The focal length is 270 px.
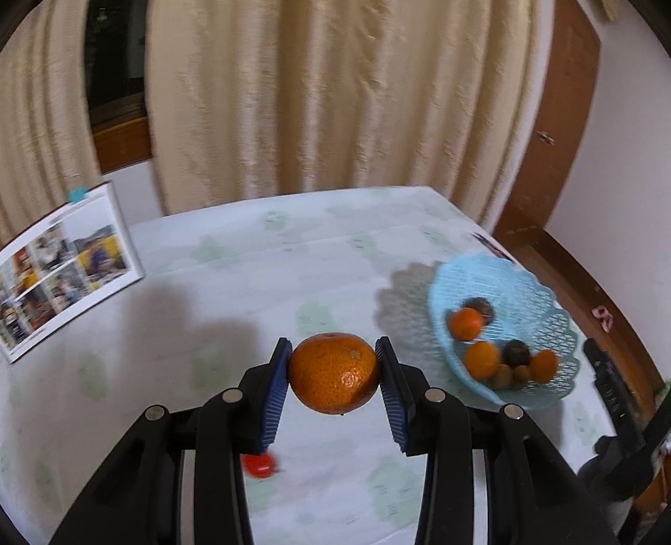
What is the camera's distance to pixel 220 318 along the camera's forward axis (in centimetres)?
27.5

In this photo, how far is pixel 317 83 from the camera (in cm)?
45.1

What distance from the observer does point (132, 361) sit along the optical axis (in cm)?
21.5

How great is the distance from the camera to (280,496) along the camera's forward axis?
0.154 metres

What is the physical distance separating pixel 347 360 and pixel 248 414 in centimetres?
4.3

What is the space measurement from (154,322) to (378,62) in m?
0.649

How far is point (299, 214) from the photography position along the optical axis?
43.2cm

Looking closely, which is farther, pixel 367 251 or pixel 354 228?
pixel 354 228

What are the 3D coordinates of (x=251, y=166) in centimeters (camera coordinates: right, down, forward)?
(-18.0, -22.8, 52.5)

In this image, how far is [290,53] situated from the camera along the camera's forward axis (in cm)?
44.3

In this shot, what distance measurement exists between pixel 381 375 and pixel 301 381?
0.033 m

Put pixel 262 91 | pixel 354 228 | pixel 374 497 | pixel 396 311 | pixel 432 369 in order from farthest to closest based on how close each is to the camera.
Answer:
pixel 262 91 → pixel 354 228 → pixel 396 311 → pixel 432 369 → pixel 374 497

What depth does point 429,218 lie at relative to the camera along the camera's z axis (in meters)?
0.479

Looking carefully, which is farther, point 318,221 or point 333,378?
point 318,221

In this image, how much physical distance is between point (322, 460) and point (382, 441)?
0.180ft

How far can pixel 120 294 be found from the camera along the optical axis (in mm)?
274

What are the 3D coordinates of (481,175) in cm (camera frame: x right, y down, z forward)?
(53.5, -35.9, 83.4)

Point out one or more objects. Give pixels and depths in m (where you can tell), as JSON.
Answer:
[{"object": "blue basket", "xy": [550, 307], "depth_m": 0.274}, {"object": "small red fruit", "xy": [260, 466], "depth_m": 0.157}, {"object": "orange", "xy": [334, 372], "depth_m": 0.095}, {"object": "open book", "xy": [57, 267]}, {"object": "table", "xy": [206, 294], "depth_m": 0.296}]
